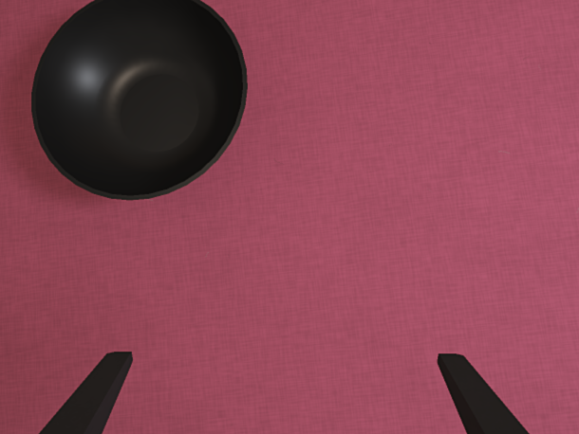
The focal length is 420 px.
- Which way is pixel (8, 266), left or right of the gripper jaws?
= left
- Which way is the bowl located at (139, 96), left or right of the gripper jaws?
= left
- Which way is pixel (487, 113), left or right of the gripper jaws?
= right
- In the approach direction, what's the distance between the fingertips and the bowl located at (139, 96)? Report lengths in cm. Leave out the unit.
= 21.7
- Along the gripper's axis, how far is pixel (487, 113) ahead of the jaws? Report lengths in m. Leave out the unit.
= 0.192
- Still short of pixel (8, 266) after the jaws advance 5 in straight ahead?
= Yep.
